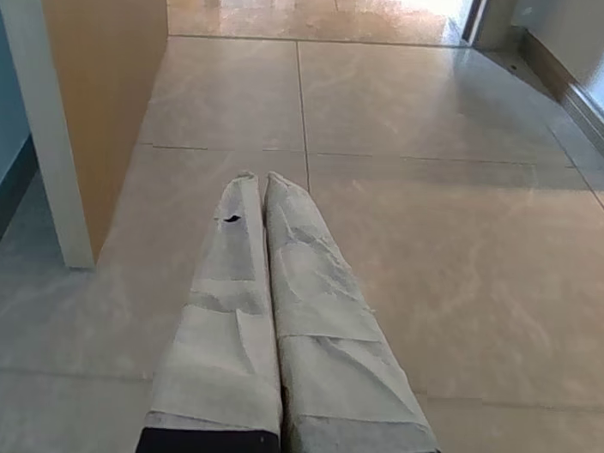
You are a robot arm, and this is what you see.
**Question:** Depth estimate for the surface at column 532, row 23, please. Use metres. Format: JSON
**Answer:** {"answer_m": 1.8}

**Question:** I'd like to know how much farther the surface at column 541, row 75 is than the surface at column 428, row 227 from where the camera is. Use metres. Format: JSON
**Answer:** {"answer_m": 0.5}

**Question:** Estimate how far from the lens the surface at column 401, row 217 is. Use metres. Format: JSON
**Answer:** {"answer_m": 1.2}

